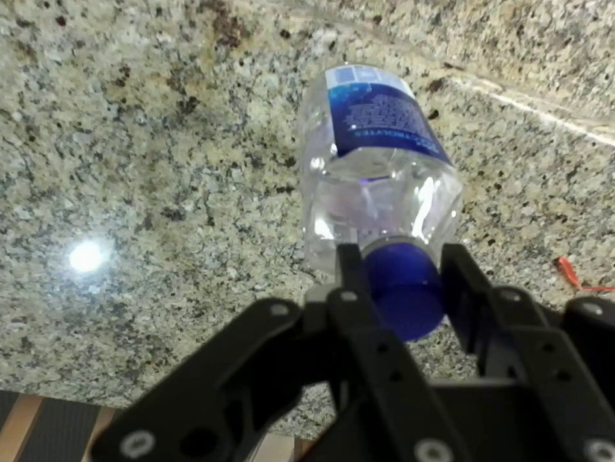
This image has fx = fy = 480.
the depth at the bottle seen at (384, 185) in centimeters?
Its depth is about 18.6 centimeters.
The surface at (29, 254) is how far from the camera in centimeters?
Close to 45.0 centimeters.
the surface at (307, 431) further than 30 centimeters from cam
Yes
